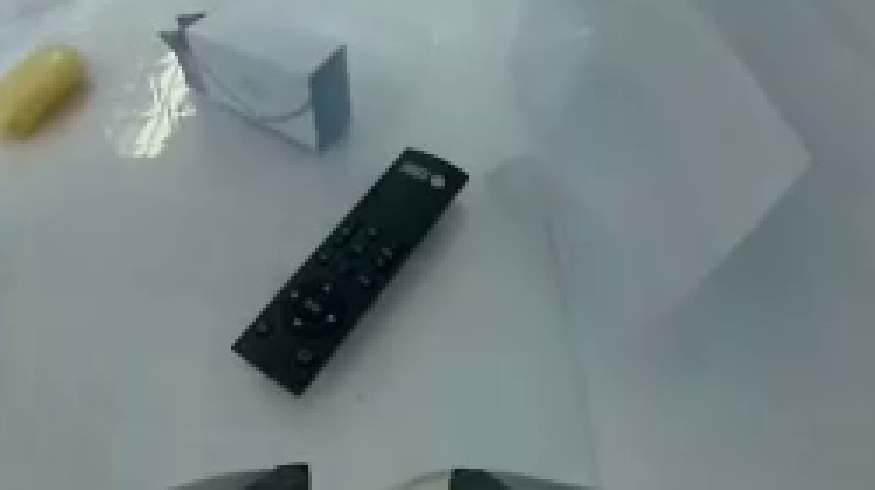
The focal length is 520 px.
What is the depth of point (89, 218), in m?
0.290
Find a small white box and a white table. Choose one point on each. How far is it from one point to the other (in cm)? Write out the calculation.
Small white box: pixel (260, 82), depth ≈ 29.6 cm
White table: pixel (131, 400), depth ≈ 23.0 cm
Offset in the image plane ≈ 17.3 cm
Depth offset = 29.6 - 23.0 = 6.6 cm
Distance = √(offset in the image plane² + depth offset²) = √(17.3² + 6.6²) = 18.5 cm
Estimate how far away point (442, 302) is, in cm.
25.9
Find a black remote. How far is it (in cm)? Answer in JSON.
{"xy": [351, 271], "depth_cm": 25.2}
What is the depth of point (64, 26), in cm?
40.6
